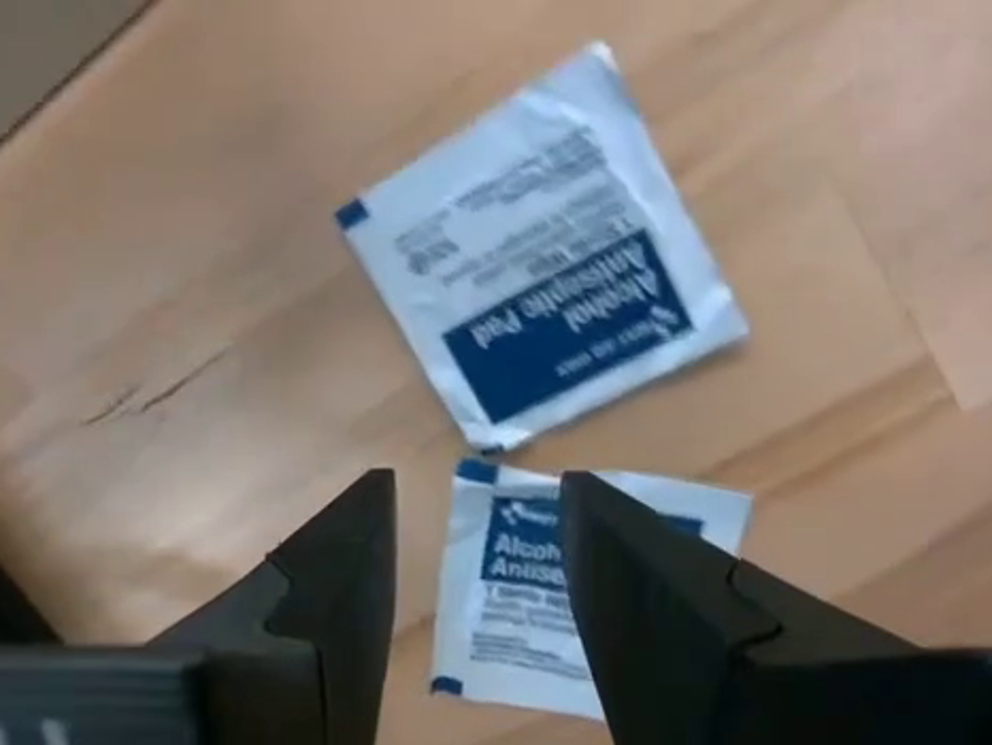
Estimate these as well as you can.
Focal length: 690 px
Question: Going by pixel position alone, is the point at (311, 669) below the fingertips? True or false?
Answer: true

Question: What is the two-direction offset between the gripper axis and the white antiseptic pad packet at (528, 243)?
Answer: right 0.007 m; up 0.039 m

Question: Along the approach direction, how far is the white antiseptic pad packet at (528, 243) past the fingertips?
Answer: 0.014 m

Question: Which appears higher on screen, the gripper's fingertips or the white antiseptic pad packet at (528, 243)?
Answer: the white antiseptic pad packet at (528, 243)

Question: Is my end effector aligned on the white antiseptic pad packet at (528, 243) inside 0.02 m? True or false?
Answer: false

